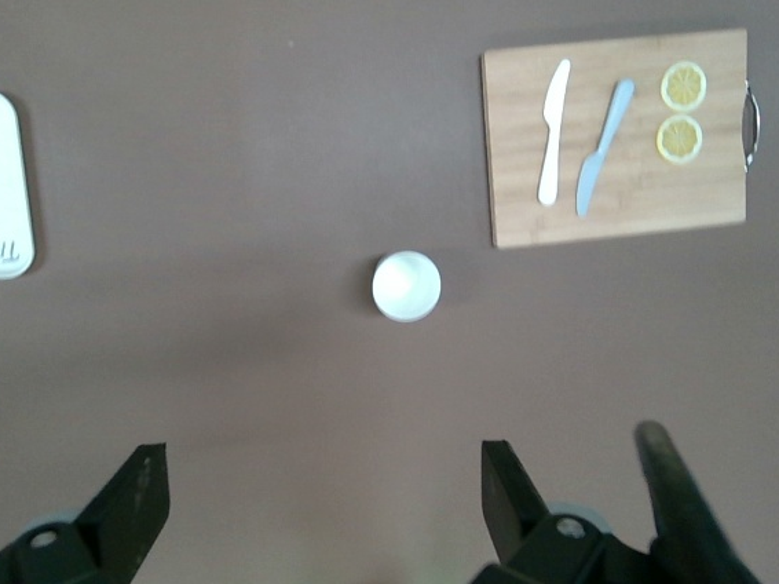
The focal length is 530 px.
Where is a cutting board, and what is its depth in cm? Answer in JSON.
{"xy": [646, 194], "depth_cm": 66.9}
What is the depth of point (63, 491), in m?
0.686
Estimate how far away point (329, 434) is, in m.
0.698
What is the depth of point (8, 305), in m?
0.652
